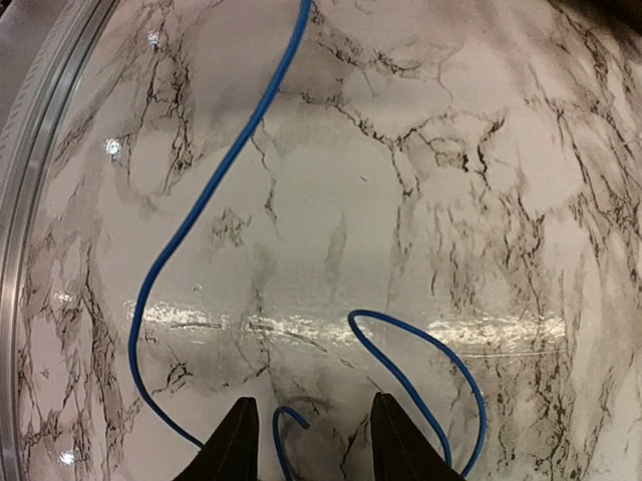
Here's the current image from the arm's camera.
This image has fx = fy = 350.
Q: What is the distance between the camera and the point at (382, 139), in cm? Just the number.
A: 12.1
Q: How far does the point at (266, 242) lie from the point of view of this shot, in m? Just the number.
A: 0.123
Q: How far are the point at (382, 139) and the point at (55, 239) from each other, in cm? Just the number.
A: 17.6
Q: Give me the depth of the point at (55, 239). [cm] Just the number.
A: 15.6
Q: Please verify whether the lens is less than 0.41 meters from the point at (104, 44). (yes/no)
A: Yes
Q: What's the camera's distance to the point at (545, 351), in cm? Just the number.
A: 9.0
